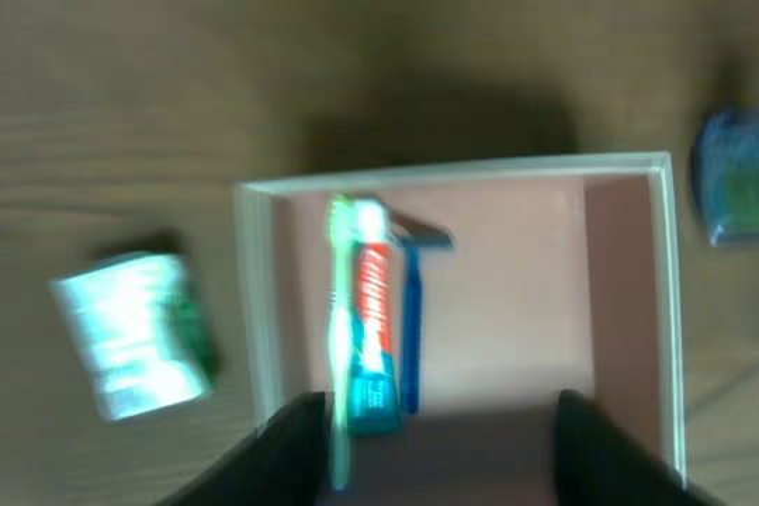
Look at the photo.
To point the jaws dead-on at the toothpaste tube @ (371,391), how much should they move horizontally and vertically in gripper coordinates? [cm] 3.6cm to the left, 13.3cm down
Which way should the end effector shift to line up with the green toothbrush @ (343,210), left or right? left
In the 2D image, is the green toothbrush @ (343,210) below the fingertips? nope
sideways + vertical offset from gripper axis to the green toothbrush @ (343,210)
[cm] 5.0cm to the left, 2.4cm down
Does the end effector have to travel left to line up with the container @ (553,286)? nope
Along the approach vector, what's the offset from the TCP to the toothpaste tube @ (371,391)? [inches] 5.9in
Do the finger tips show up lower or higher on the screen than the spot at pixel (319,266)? lower
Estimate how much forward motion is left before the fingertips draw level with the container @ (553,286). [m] 0.192m
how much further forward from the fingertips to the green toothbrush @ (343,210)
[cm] 18.4cm
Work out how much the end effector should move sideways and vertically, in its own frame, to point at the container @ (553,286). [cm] 8.2cm to the right, 8.0cm down
